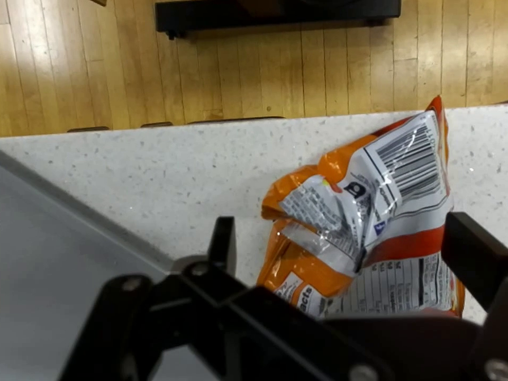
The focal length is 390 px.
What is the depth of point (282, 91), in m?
1.060
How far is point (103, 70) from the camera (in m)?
1.144
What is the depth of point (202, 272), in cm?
11.0
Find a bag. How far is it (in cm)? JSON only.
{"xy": [400, 227], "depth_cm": 17.6}
